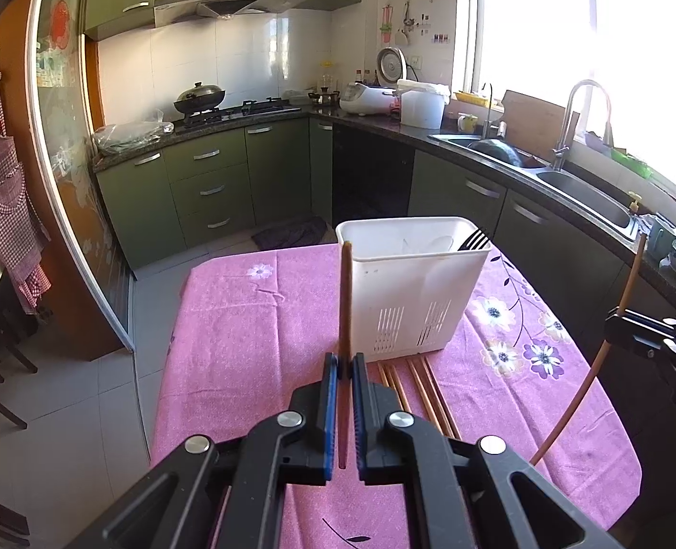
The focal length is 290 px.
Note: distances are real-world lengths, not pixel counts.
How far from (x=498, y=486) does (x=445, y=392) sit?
280mm

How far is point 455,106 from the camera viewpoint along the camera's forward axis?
4.225 feet

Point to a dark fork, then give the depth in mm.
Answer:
(475, 241), 271 mm

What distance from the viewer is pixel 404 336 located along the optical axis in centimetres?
30.9

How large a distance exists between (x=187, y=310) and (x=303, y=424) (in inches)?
15.27

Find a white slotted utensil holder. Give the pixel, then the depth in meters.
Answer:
[410,293], 0.265 meters

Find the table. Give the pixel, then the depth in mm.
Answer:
(250, 322), 383 mm

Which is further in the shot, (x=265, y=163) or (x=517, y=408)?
(x=265, y=163)

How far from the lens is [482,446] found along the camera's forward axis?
6.2 cm

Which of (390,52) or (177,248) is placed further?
(177,248)

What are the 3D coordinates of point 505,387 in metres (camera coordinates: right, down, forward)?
(0.204, 0.135, 0.297)

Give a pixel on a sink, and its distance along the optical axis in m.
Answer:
(580,188), 0.790 m

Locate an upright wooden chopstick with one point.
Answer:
[346,303]

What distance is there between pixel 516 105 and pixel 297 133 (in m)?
1.22

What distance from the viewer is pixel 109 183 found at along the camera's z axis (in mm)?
1151

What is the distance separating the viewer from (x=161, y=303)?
4.599 ft

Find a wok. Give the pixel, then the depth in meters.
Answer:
[200,95], 1.300 meters

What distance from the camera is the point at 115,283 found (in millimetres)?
1203

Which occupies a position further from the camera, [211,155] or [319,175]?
[319,175]

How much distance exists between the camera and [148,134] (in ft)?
4.03

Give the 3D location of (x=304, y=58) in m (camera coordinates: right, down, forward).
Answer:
(-0.260, -1.657, 1.788)

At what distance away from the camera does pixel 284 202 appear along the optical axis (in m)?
1.86

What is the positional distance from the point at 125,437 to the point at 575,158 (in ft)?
7.12
